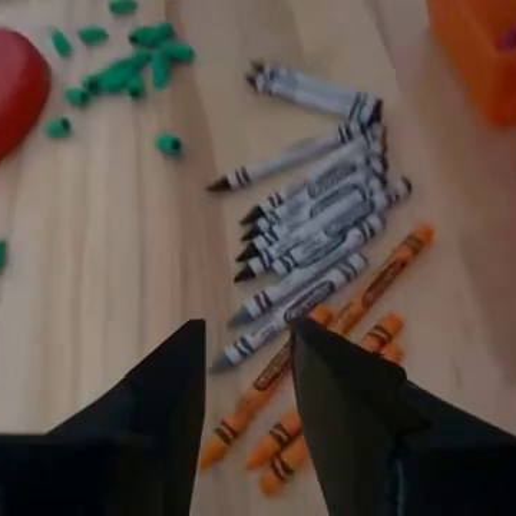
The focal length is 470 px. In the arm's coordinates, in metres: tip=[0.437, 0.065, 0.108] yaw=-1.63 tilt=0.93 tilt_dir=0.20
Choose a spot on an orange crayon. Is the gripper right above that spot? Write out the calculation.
Orange crayon: pixel (381, 334)
Where the gripper would land: (323, 429)
Error right in the picture ~ 0.031 m
Error up in the picture ~ 0.037 m
Picture right, in the arm's axes = (cos(yaw), sin(yaw)) = (cos(-1.63), sin(-1.63)) = (-0.059, -0.998)
Picture up, in the arm's axes = (-sin(yaw), cos(yaw)) = (0.998, -0.059)
Move = error right * picture right + error up * picture up = 0.031 * (-0.059, -0.998) + 0.037 * (0.998, -0.059) = (0.035, -0.033) m
Goal = tip + move = (0.437, 0.065) + (0.035, -0.033) = (0.472, 0.032) m
Distance to move = sqrt(0.035**2 + (-0.033)**2) = 0.048 m
Lined up (within 0.02 m)? 0.048 >= 0.02, so no
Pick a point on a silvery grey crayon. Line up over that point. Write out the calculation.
Silvery grey crayon: pixel (316, 145)
Where the gripper would land: (323, 429)
Error right in the picture ~ 0.015 m
Error up in the picture ~ 0.147 m
Picture right, in the arm's axes = (cos(yaw), sin(yaw)) = (cos(-1.63), sin(-1.63)) = (-0.059, -0.998)
Picture up, in the arm's axes = (-sin(yaw), cos(yaw)) = (0.998, -0.059)
Move = error right * picture right + error up * picture up = 0.015 * (-0.059, -0.998) + 0.147 * (0.998, -0.059) = (0.146, -0.024) m
Goal = tip + move = (0.437, 0.065) + (0.146, -0.024) = (0.583, 0.041) m
Distance to move = sqrt(0.146**2 + (-0.024)**2) = 0.148 m
Lined up before the move (within 0.02 m)? 0.148 >= 0.02, so no
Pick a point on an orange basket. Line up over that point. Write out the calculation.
Orange basket: pixel (472, 22)
Where the gripper would land: (323, 429)
Error right in the picture ~ 0.093 m
Error up in the picture ~ 0.156 m
Picture right, in the arm's axes = (cos(yaw), sin(yaw)) = (cos(-1.63), sin(-1.63)) = (-0.059, -0.998)
Picture up, in the arm's axes = (-sin(yaw), cos(yaw)) = (0.998, -0.059)
Move = error right * picture right + error up * picture up = 0.093 * (-0.059, -0.998) + 0.156 * (0.998, -0.059) = (0.150, -0.102) m
Goal = tip + move = (0.437, 0.065) + (0.150, -0.102) = (0.587, -0.037) m
Distance to move = sqrt(0.150**2 + (-0.102)**2) = 0.181 m
Lined up before the move (within 0.02 m)? 0.181 >= 0.02, so no
